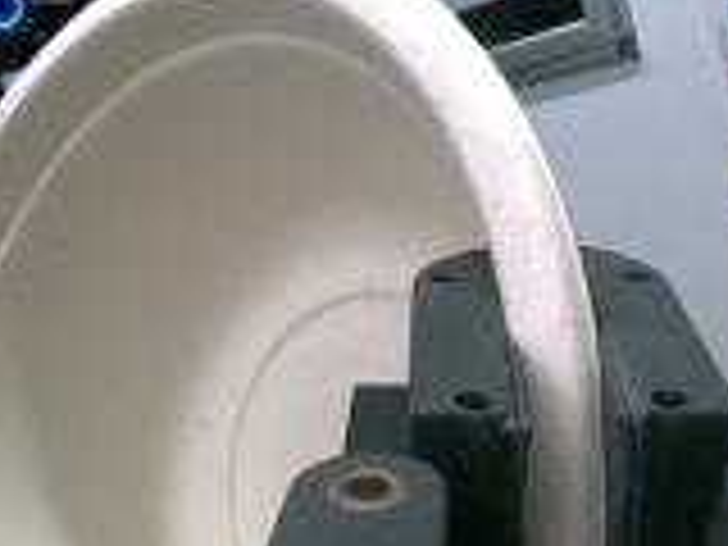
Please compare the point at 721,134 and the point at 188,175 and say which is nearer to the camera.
The point at 188,175.
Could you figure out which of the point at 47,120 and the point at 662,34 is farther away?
The point at 662,34.
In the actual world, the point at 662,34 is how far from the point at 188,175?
126.6 centimeters.
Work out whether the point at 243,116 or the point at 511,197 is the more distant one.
The point at 243,116.
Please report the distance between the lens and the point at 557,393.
8.8 centimeters.
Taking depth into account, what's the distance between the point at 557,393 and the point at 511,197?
2.0 centimeters.
